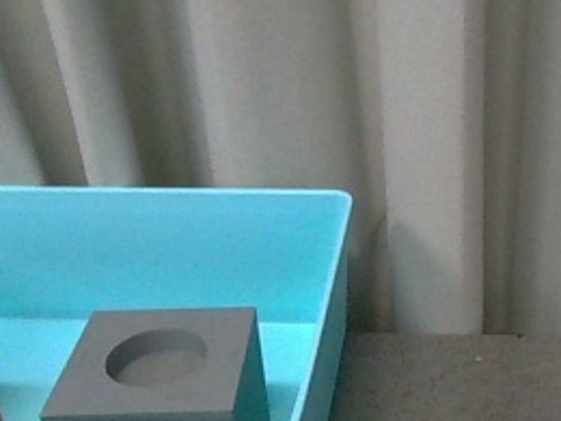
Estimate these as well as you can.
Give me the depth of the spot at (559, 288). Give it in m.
The depth is 0.580 metres.
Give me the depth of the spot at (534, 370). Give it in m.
The depth is 0.534 metres.
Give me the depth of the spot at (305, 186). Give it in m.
The depth is 0.589 metres.
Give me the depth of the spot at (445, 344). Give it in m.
The depth is 0.568 metres.
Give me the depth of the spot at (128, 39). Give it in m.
The depth is 0.575 metres.
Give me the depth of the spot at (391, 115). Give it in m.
The depth is 0.534 metres.
